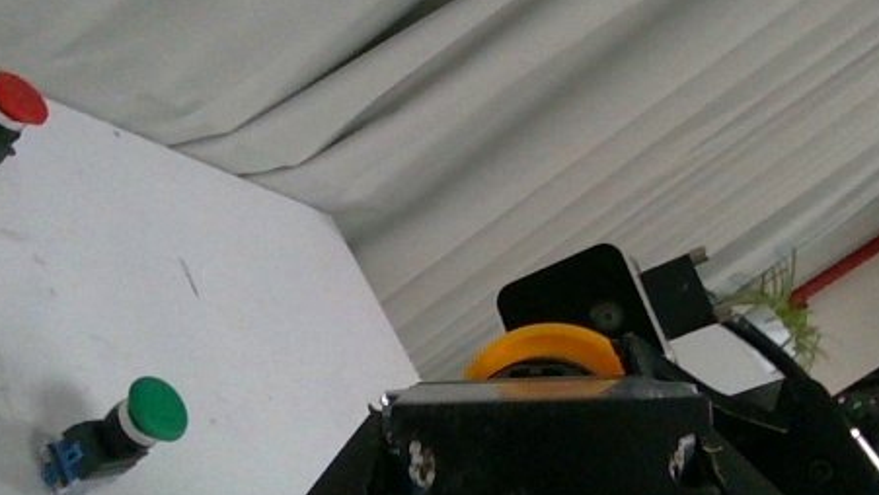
Query: How wide is the green button at (154,404), so I know how far to open the claw in metres? Tell me briefly.
Result: Looks like 0.038 m.
Query: Between the green button at (154,404) and the red-capped button at (16,100), what's the distance in metres? Tell me briefly.
Result: Straight line: 0.205 m.
